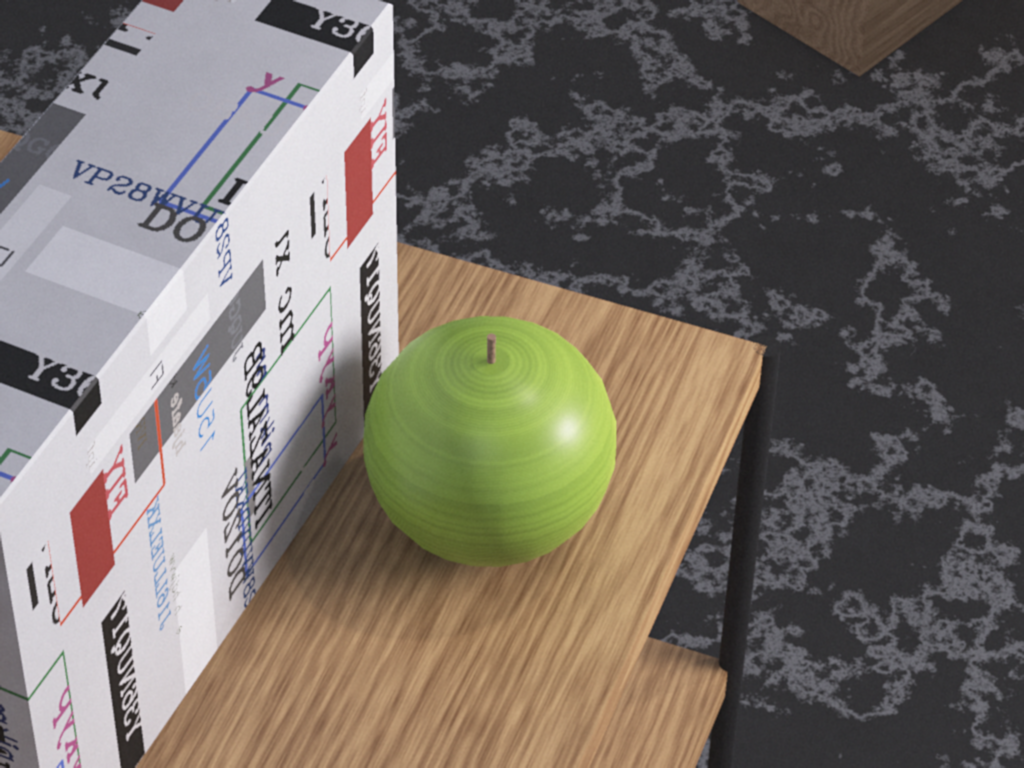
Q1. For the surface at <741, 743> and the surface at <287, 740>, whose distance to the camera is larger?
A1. the surface at <741, 743>

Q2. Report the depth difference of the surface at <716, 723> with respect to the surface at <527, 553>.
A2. 235 millimetres

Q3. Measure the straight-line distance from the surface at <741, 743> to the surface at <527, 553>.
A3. 1322 millimetres

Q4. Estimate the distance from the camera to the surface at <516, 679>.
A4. 890 millimetres

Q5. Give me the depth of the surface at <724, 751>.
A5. 1137 millimetres

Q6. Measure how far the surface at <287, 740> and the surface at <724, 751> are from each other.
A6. 302 millimetres

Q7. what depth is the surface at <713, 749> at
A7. 1139 millimetres

